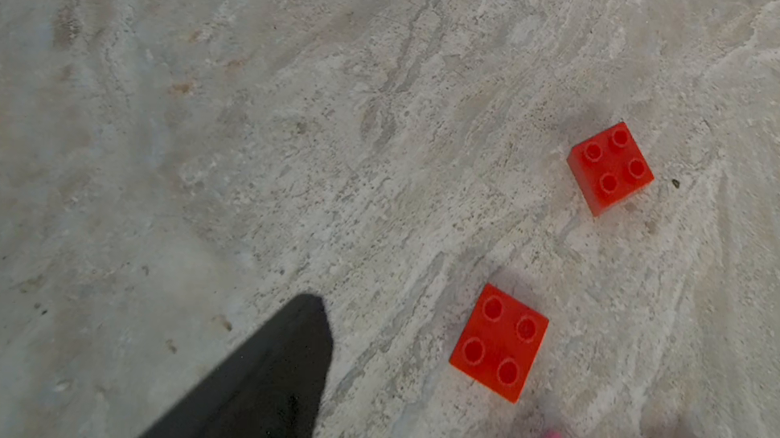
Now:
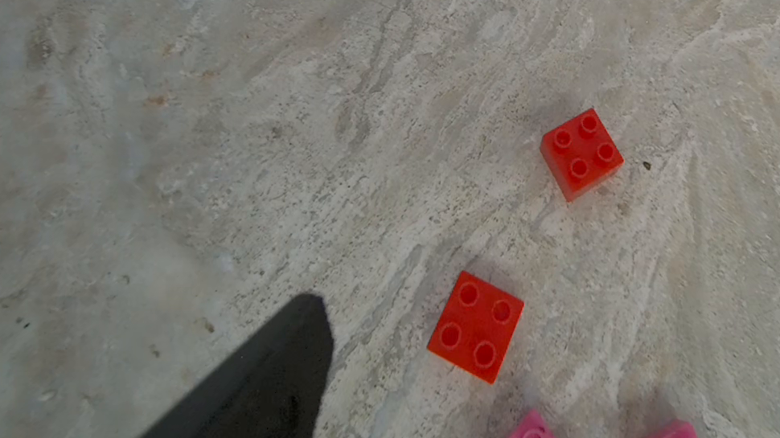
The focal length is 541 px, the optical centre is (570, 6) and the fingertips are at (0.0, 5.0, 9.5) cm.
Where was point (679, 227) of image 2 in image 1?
[707, 249]
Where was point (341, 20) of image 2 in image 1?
[369, 16]
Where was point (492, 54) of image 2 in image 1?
[521, 59]
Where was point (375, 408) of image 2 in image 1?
[392, 419]
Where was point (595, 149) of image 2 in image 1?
[625, 164]
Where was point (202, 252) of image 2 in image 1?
[222, 247]
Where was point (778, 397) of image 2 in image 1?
out of view
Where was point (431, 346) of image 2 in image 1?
[453, 360]
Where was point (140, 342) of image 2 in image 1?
[157, 336]
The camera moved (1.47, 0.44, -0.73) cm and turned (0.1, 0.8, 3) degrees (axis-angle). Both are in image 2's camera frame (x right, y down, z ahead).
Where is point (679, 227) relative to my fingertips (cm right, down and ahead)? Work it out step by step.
Same point in image 1: (707, 249)
Lens distortion: small
Corrected for the turn = (707, 249) rotated by (-0.1, -0.8, -3) degrees = (712, 242)
Shift in x = 712 − 679 = 33 px
Pixels from centre = 712 − 570 = 142 px
Depth = (focal length × move right − pixels from centre × move ahead) ÷ shift = (541 × 1.47 − 142 × (-0.73)) ÷ 33 = (795.27 − (-103.66)) ÷ 33 = 898.93 ÷ 33 = 27.2 cm
Right of the camera ≈ 5.5 cm
Down from the camera ≈ 10.4 cm
Offset = (right, down, depth) − fingertips = (5.5, 10.4, 27.2) − (0.0, 5.0, 9.5) = (5.5, 5.4, 17.7) cm
If I closed now, would that point be between the fingertips? no
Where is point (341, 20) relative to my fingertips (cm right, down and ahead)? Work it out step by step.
Same point in image 1: (369, 16)
Lens distortion: small
Corrected for the turn = (369, 16) rotated by (-0.1, -0.8, -3) degrees = (361, 28)
Shift in x = 361 − 341 = 20 px
Pixels from centre = 361 − 570 = -209 px
Depth = (focal length × move right − pixels from centre × move ahead) ÷ shift = (541 × 1.47 − (-209) × (-0.73)) ÷ 20 = (795.27 − 152.57) ÷ 20 = 642.7 ÷ 20 = 32.1 cm
Right of the camera = (x − centre x) × depth ÷ focal length = (341 − 570) × 32.1 ÷ 541 = -13.6 cm
Down from the camera = (y − centre y) × depth ÷ focal length = (20 − 6) × 32.1 ÷ 541 = 0.8 cm
Offset = (right, down, depth) − fingertips = (-13.6, 0.8, 32.1) − (0.0, 5.0, 9.5) = (-13.6, -4.2, 22.6) cm
If I closed now, would that point be between the fingertips? no
